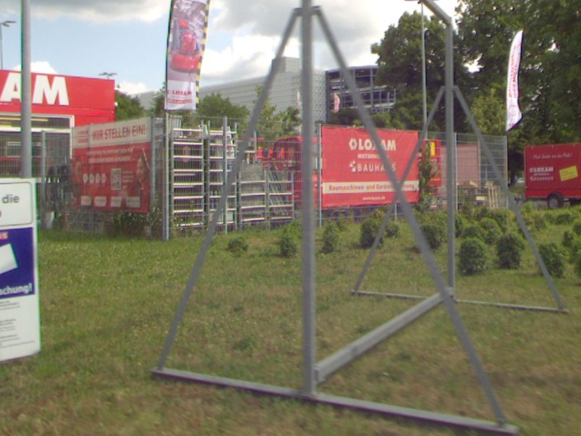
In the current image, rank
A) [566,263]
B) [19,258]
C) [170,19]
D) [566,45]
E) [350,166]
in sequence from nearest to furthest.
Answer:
[19,258]
[566,263]
[170,19]
[350,166]
[566,45]

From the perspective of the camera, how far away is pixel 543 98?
72125 mm

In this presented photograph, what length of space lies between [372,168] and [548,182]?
12.0 m

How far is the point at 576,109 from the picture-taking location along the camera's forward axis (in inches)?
2139

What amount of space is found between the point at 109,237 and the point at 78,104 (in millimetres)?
5293

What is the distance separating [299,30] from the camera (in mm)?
4242

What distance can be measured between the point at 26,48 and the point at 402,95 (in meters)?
60.1

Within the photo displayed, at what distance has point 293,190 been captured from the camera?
15.6 metres

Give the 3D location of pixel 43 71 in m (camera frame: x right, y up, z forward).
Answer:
(-5.91, 3.39, 17.27)

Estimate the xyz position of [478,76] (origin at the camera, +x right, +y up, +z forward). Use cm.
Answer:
(1979, 1421, 7247)

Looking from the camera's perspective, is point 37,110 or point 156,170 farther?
point 37,110

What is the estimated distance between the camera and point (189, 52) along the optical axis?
13.2m

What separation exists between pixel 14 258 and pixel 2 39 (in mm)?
52269

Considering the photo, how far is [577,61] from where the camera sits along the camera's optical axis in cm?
5531

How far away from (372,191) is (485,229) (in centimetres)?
459

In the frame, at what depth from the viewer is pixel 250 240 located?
13.2 meters

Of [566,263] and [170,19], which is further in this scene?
[170,19]

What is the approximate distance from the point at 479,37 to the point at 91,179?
63.2 meters

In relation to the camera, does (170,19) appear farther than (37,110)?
No

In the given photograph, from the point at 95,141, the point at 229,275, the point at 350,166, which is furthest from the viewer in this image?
the point at 350,166

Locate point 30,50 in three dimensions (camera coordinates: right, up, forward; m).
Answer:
(-5.62, 3.52, 15.64)

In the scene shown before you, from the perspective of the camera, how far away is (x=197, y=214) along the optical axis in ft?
45.0

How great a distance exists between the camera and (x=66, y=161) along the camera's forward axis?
643 inches
